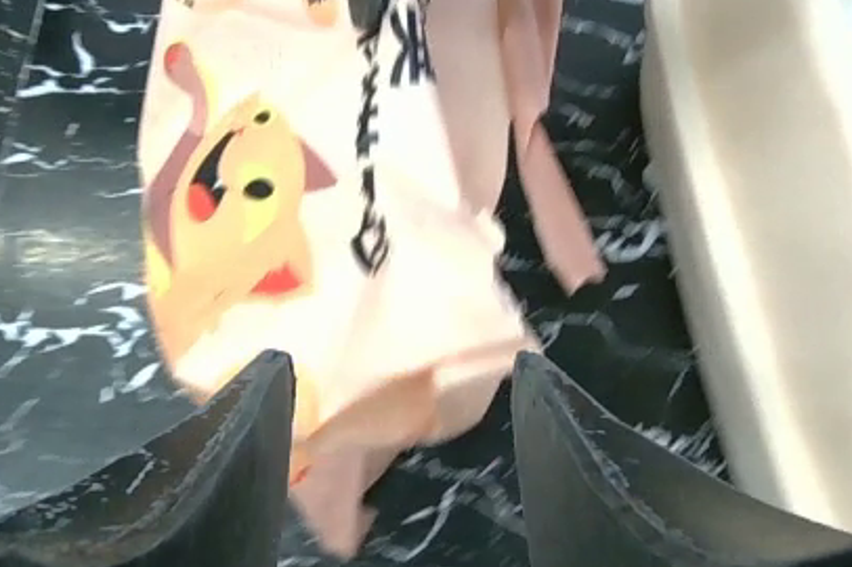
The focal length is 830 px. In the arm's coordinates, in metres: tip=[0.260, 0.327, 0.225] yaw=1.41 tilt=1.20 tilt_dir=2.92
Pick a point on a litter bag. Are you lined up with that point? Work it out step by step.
Litter bag: pixel (326, 156)
Spot straight below the gripper: (371, 425)
Error right in the picture: about -0.012 m
Error up in the picture: about 0.083 m
Picture right, in the arm's axes = (cos(yaw), sin(yaw)) = (cos(1.41), sin(1.41)) = (0.160, 0.987)
Picture up, in the arm's axes = (-sin(yaw), cos(yaw)) = (-0.987, 0.160)
Move = error right * picture right + error up * picture up = -0.012 * (0.160, 0.987) + 0.083 * (-0.987, 0.160) = (-0.084, 0.001) m
Target = tip + move = (0.260, 0.327) + (-0.084, 0.001) = (0.176, 0.328) m
Length of the move = sqrt((-0.084)^2 + 0.001^2) = 0.084 m
Lined up (within 0.02 m)? 0.084 >= 0.02, so no
